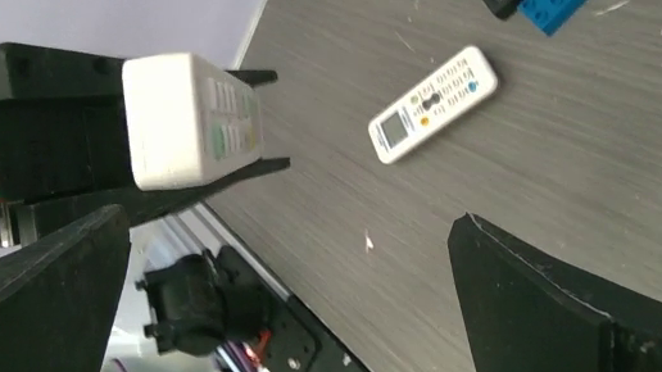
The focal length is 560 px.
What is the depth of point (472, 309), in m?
0.126
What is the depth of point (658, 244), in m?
0.376
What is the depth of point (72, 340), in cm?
11.1
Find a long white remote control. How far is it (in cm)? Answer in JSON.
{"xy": [453, 90], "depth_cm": 48.7}
